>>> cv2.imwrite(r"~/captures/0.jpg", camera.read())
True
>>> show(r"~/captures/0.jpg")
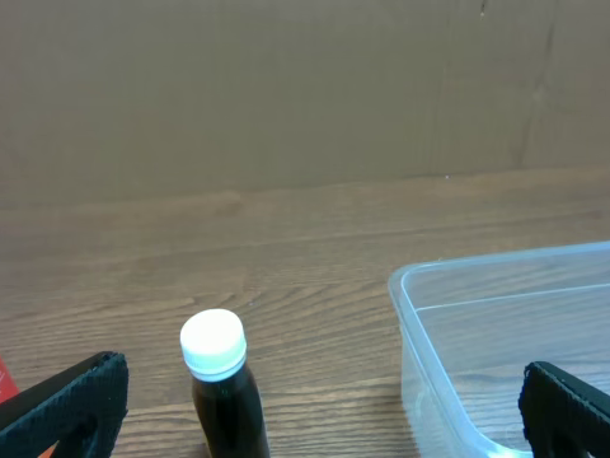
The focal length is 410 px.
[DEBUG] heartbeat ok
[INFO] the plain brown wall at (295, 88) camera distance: 54.6 cm
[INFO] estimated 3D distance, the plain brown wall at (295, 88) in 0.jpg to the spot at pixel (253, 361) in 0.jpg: 36.5 cm
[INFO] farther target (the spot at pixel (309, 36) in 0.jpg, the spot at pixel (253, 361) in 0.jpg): the spot at pixel (309, 36) in 0.jpg
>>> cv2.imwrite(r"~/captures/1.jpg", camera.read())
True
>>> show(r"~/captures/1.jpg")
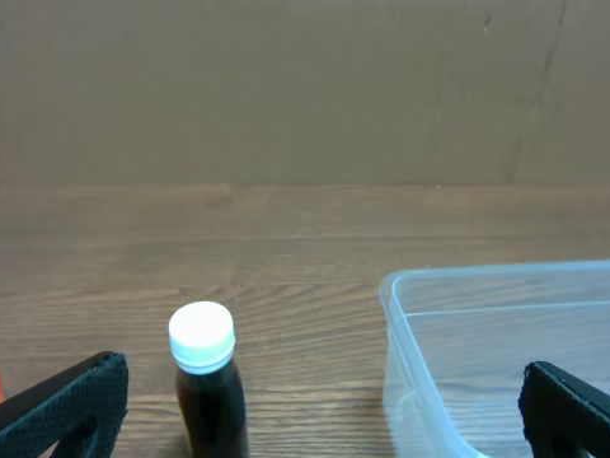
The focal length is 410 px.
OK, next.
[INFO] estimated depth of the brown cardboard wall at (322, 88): 54.8 cm
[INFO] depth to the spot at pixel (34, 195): 56.4 cm
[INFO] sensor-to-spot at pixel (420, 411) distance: 17.9 cm
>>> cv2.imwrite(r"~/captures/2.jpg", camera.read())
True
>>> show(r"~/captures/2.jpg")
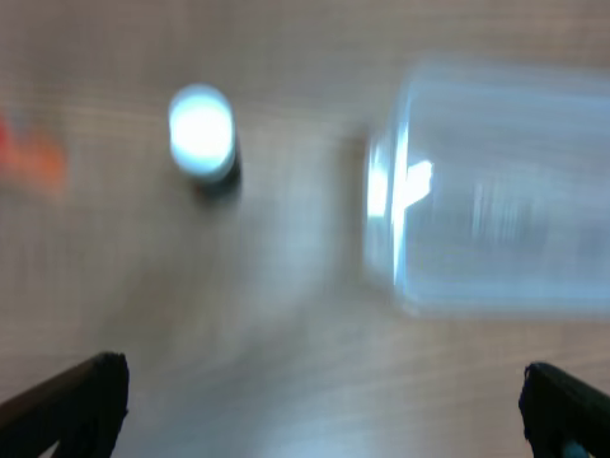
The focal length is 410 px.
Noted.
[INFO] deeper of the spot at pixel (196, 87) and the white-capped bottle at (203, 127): the spot at pixel (196, 87)
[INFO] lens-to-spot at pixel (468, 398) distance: 31.7 cm
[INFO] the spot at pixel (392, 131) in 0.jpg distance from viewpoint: 58.4 cm
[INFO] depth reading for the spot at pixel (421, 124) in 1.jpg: 58.0 cm
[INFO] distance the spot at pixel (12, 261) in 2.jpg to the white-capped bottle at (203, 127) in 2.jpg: 18.7 cm
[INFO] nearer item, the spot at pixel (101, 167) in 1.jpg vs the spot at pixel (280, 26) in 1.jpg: the spot at pixel (280, 26) in 1.jpg
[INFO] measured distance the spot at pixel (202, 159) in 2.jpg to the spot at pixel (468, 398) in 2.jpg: 27.1 cm
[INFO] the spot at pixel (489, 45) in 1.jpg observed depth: 53.1 cm
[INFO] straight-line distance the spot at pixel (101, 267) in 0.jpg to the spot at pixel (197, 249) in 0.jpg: 10.2 cm
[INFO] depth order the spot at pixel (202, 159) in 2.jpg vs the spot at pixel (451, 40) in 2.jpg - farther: the spot at pixel (451, 40) in 2.jpg
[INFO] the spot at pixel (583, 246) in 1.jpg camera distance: 47.7 cm
